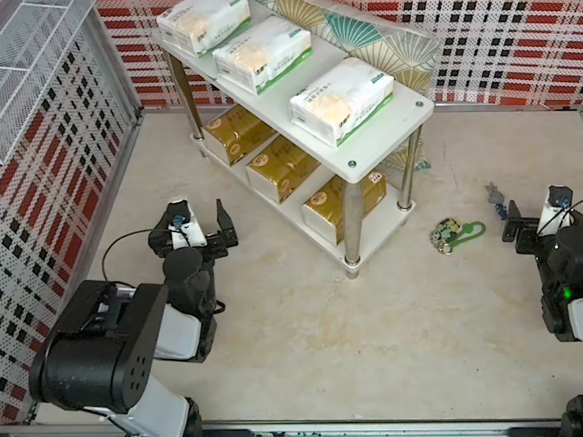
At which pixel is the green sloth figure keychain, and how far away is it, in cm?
(448, 233), 98.9 cm
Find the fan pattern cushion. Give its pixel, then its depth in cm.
(412, 52), 80.8 cm
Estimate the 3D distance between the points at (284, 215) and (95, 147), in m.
0.491
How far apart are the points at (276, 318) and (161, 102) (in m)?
0.682
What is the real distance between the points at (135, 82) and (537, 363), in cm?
109.3
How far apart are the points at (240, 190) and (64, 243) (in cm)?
36.5
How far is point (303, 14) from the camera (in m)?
0.905
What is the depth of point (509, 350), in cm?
86.2
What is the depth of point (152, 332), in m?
0.505
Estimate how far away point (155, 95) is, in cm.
126.6
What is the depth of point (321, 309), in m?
0.905
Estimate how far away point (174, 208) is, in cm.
76.8
